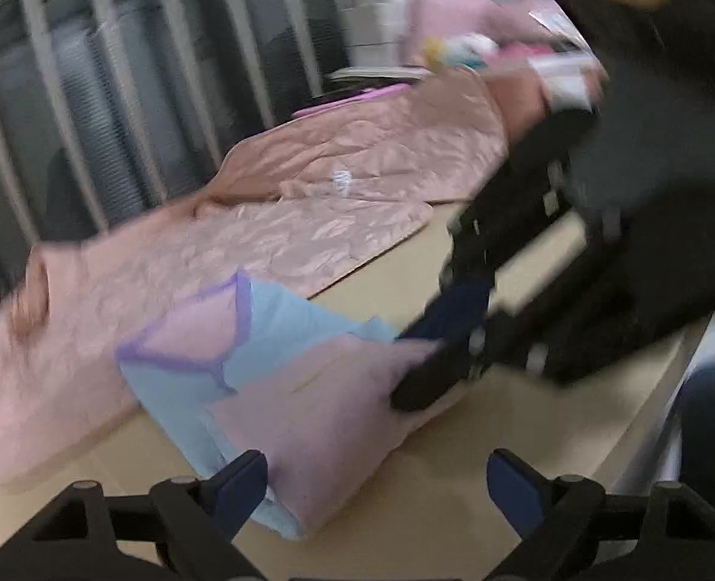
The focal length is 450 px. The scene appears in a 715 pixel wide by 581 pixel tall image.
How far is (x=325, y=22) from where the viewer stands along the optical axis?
901 mm

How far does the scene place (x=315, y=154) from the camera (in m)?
0.735

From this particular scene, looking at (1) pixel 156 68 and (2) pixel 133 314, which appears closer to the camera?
(2) pixel 133 314

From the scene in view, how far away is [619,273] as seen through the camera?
5.57 inches

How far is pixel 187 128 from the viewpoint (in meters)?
0.820

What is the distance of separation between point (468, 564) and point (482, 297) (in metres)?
0.118

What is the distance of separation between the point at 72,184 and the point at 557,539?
906 millimetres

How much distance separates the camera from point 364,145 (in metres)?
0.739

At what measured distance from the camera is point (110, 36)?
2.253ft

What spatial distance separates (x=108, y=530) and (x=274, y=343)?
10.62 inches

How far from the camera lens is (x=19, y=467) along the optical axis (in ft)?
0.832

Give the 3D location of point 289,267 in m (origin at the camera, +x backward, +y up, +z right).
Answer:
(-0.505, 0.026, -0.077)

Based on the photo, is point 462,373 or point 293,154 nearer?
point 462,373

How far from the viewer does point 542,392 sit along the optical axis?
244 millimetres

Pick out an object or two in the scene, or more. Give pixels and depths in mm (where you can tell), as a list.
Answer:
- tan table (439, 514): 180 mm
- pink panel (313, 411)
- pink quilted jacket (289, 236)

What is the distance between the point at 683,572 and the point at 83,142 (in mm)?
934

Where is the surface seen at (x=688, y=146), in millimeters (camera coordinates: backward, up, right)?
(-118, 54, 111)

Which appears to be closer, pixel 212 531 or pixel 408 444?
pixel 212 531
